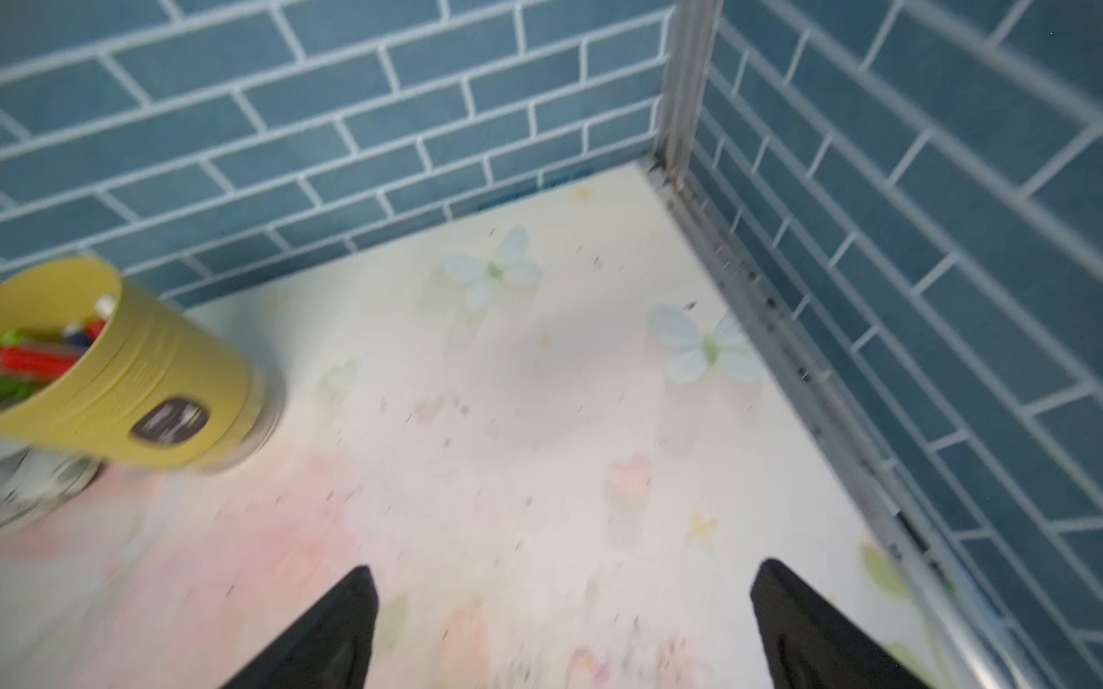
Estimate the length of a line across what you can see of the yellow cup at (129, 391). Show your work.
Real size ≈ 12.0 cm
Opposite edges: (114, 460), (152, 296)
Size in pixels = √((152 - 114)² + (460 - 296)²) = 168 px
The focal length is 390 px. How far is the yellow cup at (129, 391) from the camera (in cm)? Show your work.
Distance = focal length × real size / size in pixels = 390 × 12.0 / 168 = 27.9 cm
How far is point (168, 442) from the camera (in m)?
0.304
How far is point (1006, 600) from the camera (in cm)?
29.8
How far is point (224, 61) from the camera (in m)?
0.313
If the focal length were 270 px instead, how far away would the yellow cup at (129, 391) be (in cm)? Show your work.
Distance = focal length × real size / size in pixels = 270 × 12.0 / 168 = 19.3 cm
